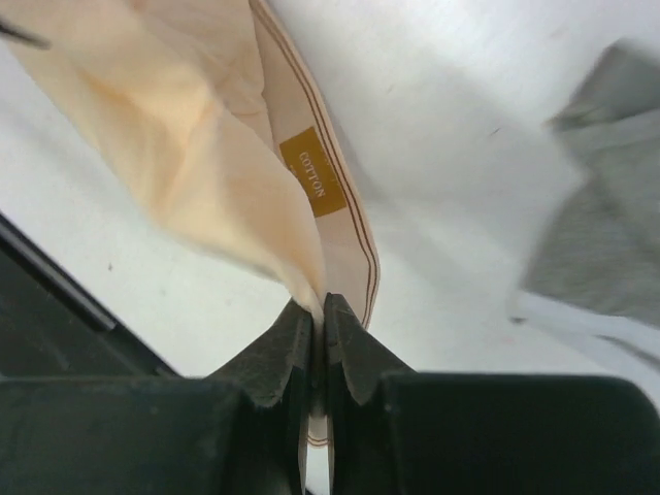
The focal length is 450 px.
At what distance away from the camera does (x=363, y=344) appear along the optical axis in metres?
0.10

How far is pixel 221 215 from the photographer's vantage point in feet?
0.43

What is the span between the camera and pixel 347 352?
3.61 inches

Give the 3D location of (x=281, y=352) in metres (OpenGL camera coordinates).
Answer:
(-0.010, -0.021, -0.092)

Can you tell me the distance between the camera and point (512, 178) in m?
0.27

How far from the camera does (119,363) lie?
405mm

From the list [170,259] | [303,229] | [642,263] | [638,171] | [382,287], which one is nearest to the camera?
[303,229]

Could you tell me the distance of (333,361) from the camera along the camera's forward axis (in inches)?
3.55

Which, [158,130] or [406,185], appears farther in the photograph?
[406,185]

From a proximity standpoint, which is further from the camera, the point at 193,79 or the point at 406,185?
the point at 406,185

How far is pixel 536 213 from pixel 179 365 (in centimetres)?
30.5

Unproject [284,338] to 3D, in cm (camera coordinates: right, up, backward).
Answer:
(-1.0, -2.0, -10.0)

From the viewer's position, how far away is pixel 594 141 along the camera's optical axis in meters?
0.23

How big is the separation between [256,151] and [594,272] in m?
0.22

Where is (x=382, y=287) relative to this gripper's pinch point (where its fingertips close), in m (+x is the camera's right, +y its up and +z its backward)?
(0.040, -0.010, -0.164)

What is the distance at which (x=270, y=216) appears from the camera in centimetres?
13.8

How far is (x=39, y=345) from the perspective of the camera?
1.370 feet

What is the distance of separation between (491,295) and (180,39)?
9.34 inches

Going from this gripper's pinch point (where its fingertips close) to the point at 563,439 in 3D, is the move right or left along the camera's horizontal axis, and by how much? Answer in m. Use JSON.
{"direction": "right", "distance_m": 0.020}

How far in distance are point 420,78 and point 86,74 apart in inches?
7.06

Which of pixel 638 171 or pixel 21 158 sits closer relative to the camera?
pixel 638 171

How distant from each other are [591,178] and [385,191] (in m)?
0.12

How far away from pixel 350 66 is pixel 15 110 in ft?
0.85

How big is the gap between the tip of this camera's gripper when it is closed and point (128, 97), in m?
0.10

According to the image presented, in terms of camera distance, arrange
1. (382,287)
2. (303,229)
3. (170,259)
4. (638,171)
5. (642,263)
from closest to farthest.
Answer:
(303,229) → (638,171) → (642,263) → (382,287) → (170,259)

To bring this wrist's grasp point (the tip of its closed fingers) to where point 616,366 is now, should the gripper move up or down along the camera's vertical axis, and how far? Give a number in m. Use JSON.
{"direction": "down", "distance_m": 0.059}

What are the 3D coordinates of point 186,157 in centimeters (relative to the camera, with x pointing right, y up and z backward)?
(-4.8, 3.0, -15.0)
